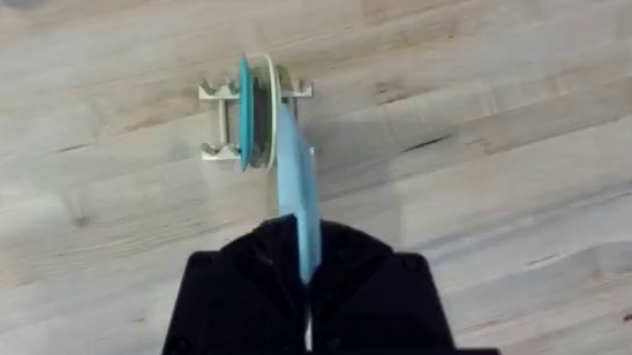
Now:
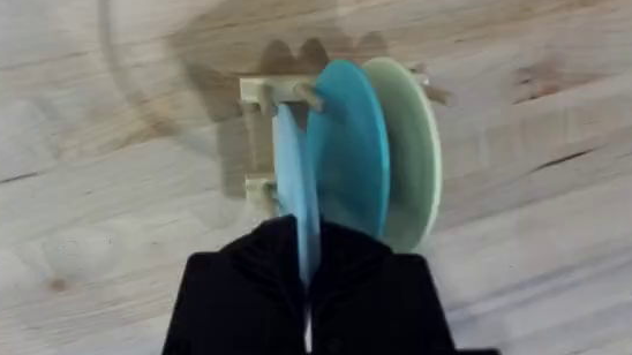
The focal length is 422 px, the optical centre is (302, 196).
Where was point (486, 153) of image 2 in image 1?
[365, 138]
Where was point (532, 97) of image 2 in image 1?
[390, 101]
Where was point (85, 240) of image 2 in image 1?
[103, 190]
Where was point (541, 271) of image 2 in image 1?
[434, 235]
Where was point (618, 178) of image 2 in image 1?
[474, 159]
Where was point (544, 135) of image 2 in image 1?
[405, 126]
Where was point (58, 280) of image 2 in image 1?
[83, 218]
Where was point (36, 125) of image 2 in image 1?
[87, 117]
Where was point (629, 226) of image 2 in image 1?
[498, 199]
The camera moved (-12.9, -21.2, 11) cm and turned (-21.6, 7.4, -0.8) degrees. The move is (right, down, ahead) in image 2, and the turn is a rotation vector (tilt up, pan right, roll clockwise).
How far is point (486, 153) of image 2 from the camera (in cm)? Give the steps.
In image 1: (365, 138)
Lens distortion: small
With the camera's turn undone = (365, 138) rotated by (21.6, -7.4, 0.8) degrees = (316, -40)
Parallax in y = -40 − 153 = -193 px
Pixels from centre = -40 − 196 = -236 px
Depth = (focal length × move down − pixels from centre × move ahead) / parallax = (422 × (-21.2) − (-236) × 11) / (-193) = (-8946.4 − (-2596)) / (-193) = -6350.4 / (-193) = 32.9 cm
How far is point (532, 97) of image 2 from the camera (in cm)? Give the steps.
In image 1: (390, 101)
Lens distortion: small
With the camera's turn undone = (390, 101) rotated by (21.6, -7.4, 0.8) degrees = (347, -86)
Parallax in x = 347 − 532 = -185 px
Pixels from centre = 347 − 302 = 45 px
Depth = (focal length × move right − pixels from centre × move ahead) / parallax = (422 × (-12.9) − 45 × 11) / (-185) = (-5443.8 − 495) / (-185) = -5938.8 / (-185) = 32.1 cm
